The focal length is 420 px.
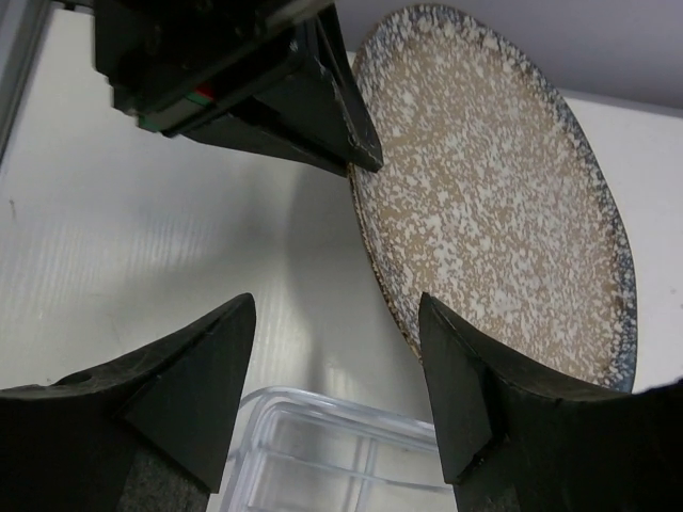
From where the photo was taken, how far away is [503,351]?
0.307 feet

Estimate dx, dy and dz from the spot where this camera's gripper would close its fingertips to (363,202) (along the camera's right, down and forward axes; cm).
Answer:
(1.1, -4.0, 2.4)

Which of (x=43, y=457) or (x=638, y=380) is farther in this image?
(x=638, y=380)

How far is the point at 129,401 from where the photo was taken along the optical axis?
0.220 feet

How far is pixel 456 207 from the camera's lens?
8.77 inches

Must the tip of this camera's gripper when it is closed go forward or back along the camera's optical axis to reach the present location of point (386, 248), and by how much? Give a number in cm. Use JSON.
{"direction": "forward", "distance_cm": 3.4}

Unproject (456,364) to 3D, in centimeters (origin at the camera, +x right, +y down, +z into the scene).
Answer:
(2.4, 2.5, 9.5)

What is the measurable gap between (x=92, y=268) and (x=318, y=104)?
21.1 centimetres

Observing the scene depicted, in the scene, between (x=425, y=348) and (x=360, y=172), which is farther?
(x=360, y=172)

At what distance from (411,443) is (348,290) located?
0.345 feet

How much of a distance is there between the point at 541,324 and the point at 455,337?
17.6 centimetres

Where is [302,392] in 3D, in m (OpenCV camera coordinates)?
(-0.030, 0.087, 0.264)

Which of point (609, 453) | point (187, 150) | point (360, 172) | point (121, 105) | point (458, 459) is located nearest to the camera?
point (609, 453)

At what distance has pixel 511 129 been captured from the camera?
10.60 inches

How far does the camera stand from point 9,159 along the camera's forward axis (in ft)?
0.886

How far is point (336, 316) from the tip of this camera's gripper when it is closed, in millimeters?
129

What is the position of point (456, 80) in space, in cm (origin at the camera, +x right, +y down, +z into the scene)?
(6.4, -10.5, 25.2)

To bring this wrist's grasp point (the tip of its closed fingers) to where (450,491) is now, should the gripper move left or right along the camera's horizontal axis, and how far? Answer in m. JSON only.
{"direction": "right", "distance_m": 0.030}

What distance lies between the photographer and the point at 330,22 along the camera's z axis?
137 millimetres

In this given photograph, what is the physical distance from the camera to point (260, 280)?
0.278m

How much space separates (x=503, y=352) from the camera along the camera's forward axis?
3.68 inches

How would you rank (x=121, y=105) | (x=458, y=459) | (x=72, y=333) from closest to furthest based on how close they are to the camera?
(x=458, y=459), (x=121, y=105), (x=72, y=333)

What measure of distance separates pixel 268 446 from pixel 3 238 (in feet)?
0.682

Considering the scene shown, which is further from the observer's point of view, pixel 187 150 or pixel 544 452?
pixel 187 150

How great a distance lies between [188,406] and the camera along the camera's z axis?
9.1cm

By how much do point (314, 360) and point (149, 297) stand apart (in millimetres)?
111

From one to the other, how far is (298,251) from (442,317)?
0.592ft
